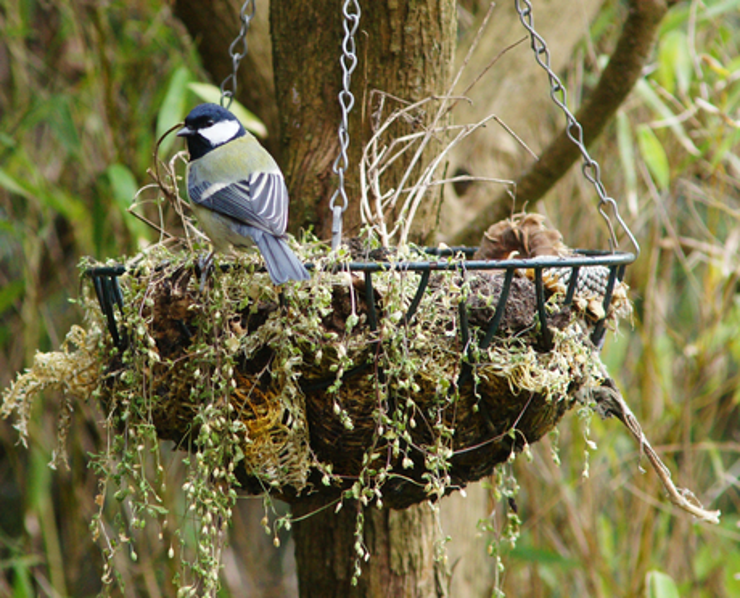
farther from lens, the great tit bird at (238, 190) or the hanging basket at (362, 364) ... the great tit bird
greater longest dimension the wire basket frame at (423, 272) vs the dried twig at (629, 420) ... the wire basket frame
